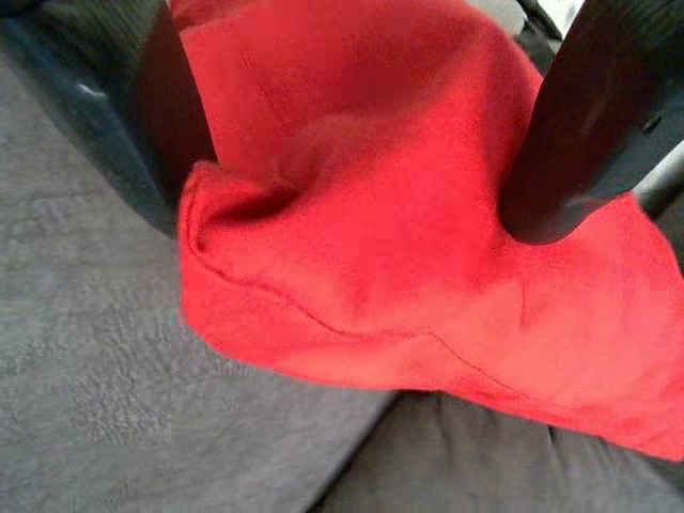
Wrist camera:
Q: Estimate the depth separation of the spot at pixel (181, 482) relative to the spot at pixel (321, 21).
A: 74 mm
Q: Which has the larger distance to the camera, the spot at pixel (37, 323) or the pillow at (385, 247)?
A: the spot at pixel (37, 323)
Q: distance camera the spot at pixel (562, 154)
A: 72 mm
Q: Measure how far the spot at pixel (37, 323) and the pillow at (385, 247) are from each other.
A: 131 mm
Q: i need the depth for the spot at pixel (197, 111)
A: 78 mm
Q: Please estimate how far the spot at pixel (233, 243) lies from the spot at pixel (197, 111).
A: 31 mm
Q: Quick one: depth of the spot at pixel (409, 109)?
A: 88 mm
